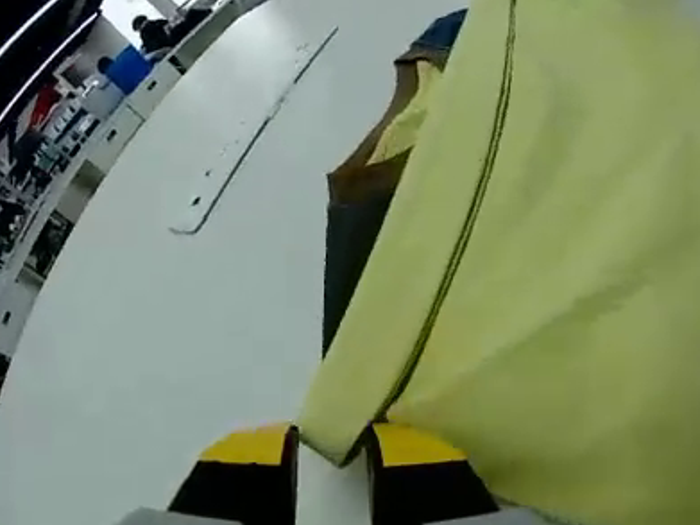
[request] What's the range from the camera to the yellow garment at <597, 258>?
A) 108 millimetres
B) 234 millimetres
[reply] A) 108 millimetres
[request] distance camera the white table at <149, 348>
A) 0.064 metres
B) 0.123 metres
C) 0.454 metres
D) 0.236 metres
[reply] D) 0.236 metres
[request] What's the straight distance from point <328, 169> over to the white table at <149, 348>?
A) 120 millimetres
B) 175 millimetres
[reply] B) 175 millimetres
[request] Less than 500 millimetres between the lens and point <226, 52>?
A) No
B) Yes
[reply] A) No
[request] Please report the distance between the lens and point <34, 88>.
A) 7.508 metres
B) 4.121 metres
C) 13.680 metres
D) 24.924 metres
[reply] B) 4.121 metres
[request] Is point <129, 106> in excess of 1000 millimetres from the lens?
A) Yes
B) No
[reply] A) Yes
